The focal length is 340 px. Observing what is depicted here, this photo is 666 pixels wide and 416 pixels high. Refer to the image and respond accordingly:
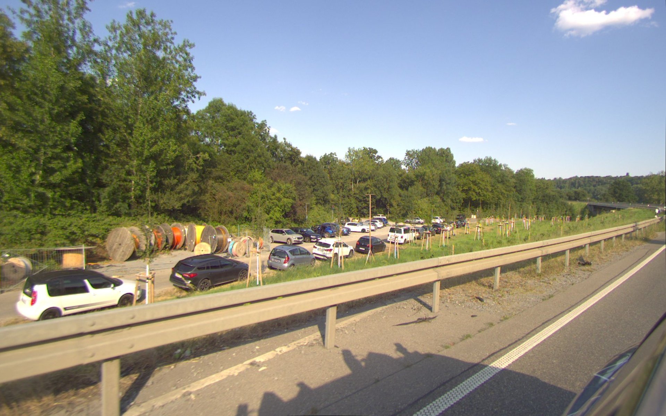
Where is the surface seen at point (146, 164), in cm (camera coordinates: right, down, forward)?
(-1517, -317, 2875)

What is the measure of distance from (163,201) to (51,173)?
8.11 meters

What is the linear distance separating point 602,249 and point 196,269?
16792 mm

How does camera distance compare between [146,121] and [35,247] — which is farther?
[146,121]

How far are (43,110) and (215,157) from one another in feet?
71.7

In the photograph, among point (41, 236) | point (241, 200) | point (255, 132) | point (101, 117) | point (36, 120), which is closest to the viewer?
point (41, 236)

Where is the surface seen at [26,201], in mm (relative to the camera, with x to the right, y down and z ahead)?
(-26059, -167, 29738)

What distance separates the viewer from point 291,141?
5897 centimetres

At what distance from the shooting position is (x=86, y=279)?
13489 mm

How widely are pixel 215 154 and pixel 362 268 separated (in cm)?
3433

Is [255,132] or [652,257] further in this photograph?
[255,132]

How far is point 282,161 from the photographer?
59753 millimetres

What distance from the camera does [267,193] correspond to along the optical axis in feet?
134

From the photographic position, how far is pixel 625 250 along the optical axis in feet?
37.1

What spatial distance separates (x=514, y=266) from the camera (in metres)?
8.48

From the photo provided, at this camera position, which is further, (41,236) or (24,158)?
(24,158)

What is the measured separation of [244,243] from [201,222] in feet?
33.5

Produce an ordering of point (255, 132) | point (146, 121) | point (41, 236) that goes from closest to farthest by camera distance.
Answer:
1. point (41, 236)
2. point (146, 121)
3. point (255, 132)

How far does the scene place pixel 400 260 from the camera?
23.3 meters

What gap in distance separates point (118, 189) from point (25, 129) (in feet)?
23.4

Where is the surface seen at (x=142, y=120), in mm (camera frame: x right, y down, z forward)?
(-15259, -6550, 28181)

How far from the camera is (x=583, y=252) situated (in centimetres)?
1057

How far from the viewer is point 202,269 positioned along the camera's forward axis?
57.1ft
